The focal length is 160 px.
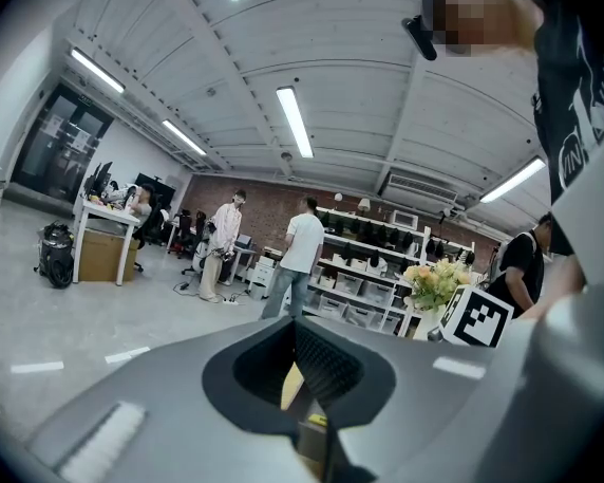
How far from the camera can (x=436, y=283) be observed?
0.332 meters

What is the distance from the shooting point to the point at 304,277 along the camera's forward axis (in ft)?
5.878

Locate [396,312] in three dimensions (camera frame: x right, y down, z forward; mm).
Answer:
(1578, 1177, 2333)

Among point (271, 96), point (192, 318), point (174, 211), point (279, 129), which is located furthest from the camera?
point (174, 211)

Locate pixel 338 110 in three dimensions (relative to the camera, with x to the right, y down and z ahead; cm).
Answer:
(52.9, -184.2, 185.0)

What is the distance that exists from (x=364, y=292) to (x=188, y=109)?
4.881m

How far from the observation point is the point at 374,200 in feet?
11.265

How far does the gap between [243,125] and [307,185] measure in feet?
6.530

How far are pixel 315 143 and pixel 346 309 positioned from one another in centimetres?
302.5

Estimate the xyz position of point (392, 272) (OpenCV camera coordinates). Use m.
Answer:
(1.544, 0.524, 2.518)

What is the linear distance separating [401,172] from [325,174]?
174.0 cm

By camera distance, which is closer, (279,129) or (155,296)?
(155,296)

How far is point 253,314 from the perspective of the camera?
2.102 meters

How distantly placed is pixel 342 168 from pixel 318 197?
2.910 ft

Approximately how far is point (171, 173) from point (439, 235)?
290.10 inches

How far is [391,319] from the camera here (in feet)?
7.573

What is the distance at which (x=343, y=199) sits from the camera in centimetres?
363.2

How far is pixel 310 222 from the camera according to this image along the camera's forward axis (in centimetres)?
173.3

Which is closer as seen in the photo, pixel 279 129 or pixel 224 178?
pixel 279 129

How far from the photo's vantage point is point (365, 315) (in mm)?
2373

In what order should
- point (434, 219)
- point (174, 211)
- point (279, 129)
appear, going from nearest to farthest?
point (279, 129) → point (434, 219) → point (174, 211)

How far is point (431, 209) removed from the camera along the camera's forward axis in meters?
2.984

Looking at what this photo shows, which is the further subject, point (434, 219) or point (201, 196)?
point (201, 196)
